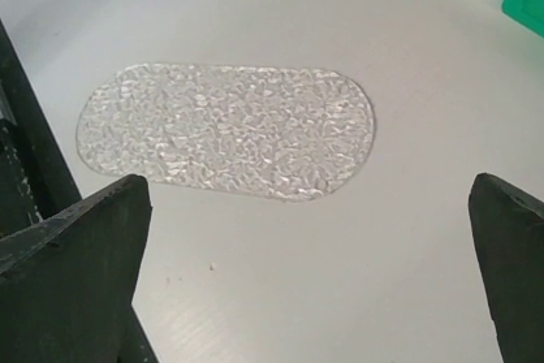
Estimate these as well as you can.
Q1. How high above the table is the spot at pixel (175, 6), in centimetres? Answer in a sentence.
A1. Its height is 0 cm.

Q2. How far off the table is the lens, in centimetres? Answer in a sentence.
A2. It's 39 cm up.

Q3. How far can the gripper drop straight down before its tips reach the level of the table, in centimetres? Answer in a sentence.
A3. The drop is 25 cm.

